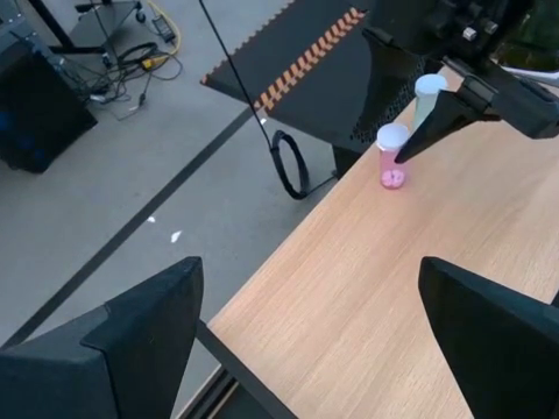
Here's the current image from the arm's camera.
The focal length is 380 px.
Which of the bottle @ (391, 137) or the cactus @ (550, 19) has the larger y coordinate if y increases downward in the image? -> The bottle
If the white cap @ (423, 87) and the cactus swapped places, on which side of the white cap @ (423, 87) would the cactus then be in the image, left or right? -> Left
Scanning the gripper right-to-left across the camera view, does it line up with the bottle @ (391, 137) before or after crossing where it is now? -> Before
Scanning the picture left to right like English text, which would you reach first, the white cap @ (423, 87) or the cactus? -> The white cap
Is the bottle @ (391, 137) lost if only the right half of the frame is kept? -> No
